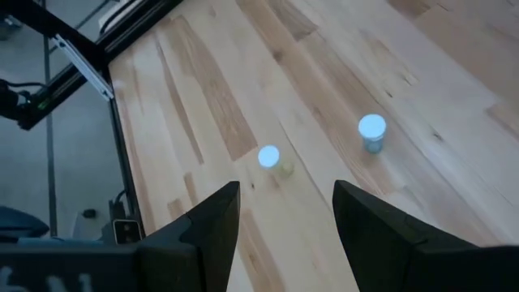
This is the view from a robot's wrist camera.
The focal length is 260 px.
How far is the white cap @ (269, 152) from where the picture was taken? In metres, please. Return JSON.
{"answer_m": 0.308}
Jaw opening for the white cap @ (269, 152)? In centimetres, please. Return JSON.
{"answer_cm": 2.5}
